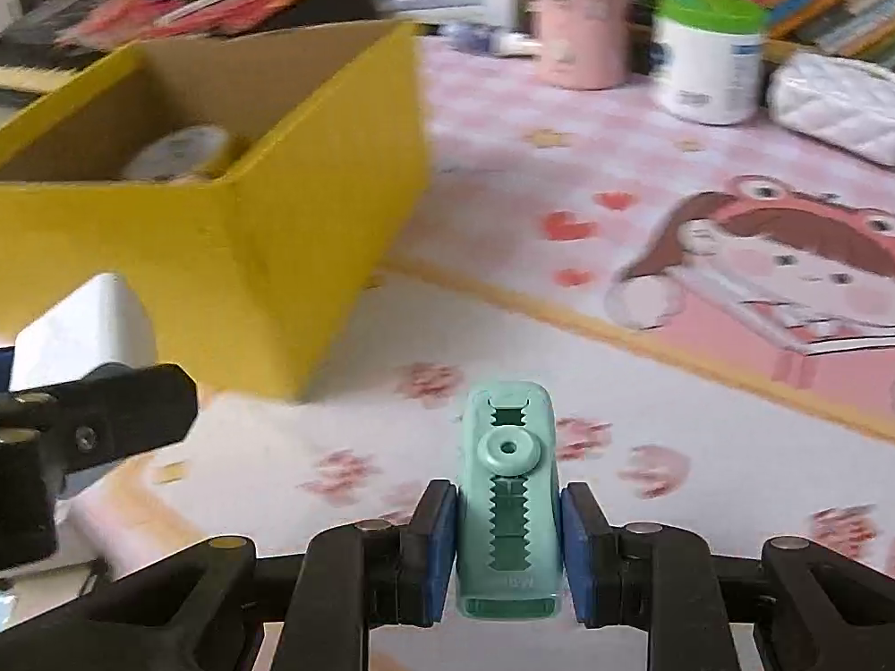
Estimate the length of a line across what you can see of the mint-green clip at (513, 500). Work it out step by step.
Actual span ≈ 1.9 cm
Endpoints: (462, 502), (560, 499)
Apparent span = √((560 − 462)² + (502 − 499)²) = 98 px
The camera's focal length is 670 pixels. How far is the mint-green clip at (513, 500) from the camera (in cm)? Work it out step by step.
Depth = focal length × actual span / apparent span = 670 × 1.9 / 98 = 13.0 cm
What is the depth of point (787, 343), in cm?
34.1
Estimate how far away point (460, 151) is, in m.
0.507
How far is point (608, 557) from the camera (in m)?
0.097
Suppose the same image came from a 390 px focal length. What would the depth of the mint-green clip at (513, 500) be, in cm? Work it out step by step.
Depth = focal length × actual span / apparent span = 390 × 1.9 / 98 = 7.6 cm
